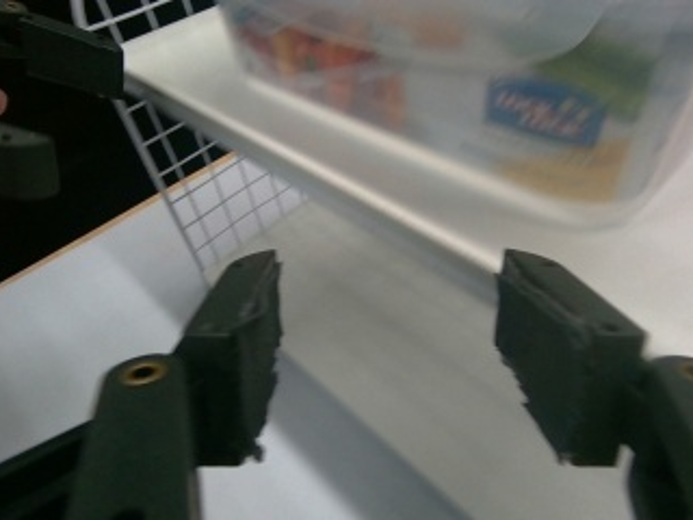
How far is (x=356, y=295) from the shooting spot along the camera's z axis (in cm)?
36.6

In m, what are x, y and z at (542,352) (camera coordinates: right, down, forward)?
(0.033, 0.016, 0.079)

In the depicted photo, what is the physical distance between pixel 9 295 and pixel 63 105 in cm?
72.8

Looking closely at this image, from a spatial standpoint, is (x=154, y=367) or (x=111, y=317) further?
(x=111, y=317)

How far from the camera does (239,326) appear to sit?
0.07m

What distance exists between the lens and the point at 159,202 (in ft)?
1.67

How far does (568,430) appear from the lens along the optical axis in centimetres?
7.2

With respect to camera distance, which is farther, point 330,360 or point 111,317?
point 111,317

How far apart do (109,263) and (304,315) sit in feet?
0.73

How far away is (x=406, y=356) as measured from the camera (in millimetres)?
326

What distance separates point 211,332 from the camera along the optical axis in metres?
0.07

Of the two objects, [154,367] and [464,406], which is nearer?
[154,367]

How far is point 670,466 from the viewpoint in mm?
60

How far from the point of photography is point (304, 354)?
0.34 metres

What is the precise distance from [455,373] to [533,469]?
0.236ft

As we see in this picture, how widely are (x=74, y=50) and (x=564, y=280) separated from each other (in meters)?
0.21

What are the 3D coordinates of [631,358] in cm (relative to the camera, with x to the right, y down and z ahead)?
(4.1, 1.4, 6.8)

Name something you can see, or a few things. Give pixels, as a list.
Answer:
- container (529, 107)
